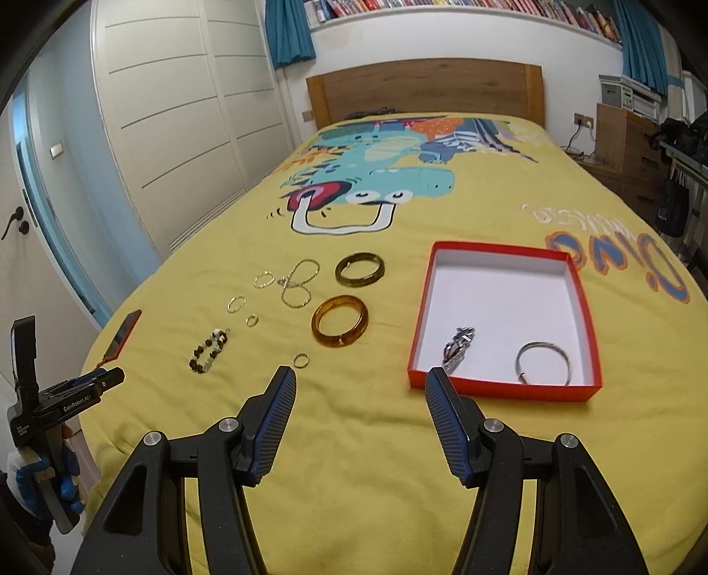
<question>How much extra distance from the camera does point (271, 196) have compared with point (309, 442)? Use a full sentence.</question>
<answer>Point (271, 196) sits deeper in the scene than point (309, 442), by 56.6 centimeters.</answer>
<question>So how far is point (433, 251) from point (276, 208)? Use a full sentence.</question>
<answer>Point (433, 251) and point (276, 208) sit about 52.2 centimeters from each other.</answer>
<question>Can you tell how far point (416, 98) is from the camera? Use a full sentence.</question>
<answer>The picture puts point (416, 98) at a depth of 134.9 centimeters.</answer>
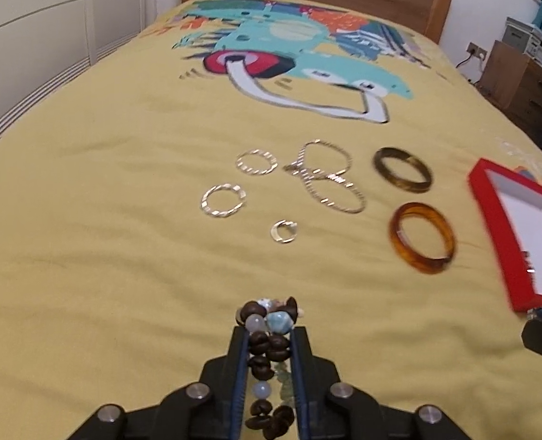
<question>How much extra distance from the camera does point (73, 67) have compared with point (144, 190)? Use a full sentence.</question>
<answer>Point (73, 67) sits deeper in the scene than point (144, 190), by 62.0 centimeters.</answer>
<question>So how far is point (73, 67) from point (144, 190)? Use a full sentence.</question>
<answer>Point (73, 67) and point (144, 190) sit about 111.9 centimeters from each other.</answer>
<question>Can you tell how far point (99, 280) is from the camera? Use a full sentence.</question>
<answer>The picture puts point (99, 280) at a depth of 19.7 centimeters.</answer>
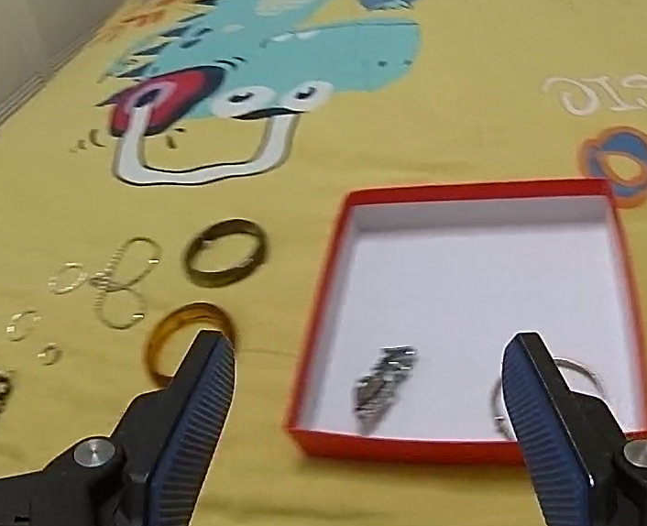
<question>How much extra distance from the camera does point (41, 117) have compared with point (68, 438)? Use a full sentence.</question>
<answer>Point (41, 117) sits deeper in the scene than point (68, 438), by 51.3 centimeters.</answer>
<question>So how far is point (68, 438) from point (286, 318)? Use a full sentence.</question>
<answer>Point (68, 438) and point (286, 318) sit about 19.3 centimeters from each other.</answer>
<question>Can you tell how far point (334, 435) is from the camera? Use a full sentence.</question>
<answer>The picture puts point (334, 435) at a depth of 30.2 centimeters.</answer>
